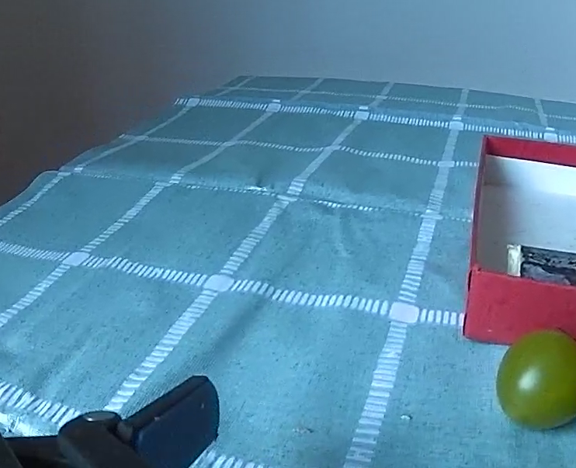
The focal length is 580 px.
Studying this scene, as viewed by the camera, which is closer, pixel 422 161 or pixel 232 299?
pixel 232 299

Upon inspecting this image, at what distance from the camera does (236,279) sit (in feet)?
0.93

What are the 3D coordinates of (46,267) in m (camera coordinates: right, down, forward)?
(-0.134, 0.017, 0.298)

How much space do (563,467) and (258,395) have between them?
111mm

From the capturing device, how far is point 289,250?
0.31 m

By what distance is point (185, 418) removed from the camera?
0.12 metres

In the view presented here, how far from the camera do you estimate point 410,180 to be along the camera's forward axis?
394mm

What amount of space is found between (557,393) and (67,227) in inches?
11.35

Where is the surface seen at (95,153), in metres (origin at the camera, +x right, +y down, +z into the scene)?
(-0.163, -0.066, 0.465)

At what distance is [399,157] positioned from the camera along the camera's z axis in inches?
17.18

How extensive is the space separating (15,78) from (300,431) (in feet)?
2.97

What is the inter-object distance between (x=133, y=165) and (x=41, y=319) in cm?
19.8

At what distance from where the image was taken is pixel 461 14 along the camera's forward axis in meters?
0.80

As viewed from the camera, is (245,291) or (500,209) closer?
(245,291)

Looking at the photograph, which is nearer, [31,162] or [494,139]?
[494,139]

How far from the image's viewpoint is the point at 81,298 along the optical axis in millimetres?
269

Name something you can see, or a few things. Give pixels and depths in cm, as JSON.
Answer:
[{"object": "cloth", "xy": [188, 247], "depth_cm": 31.1}]

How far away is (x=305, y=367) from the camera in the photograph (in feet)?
0.72
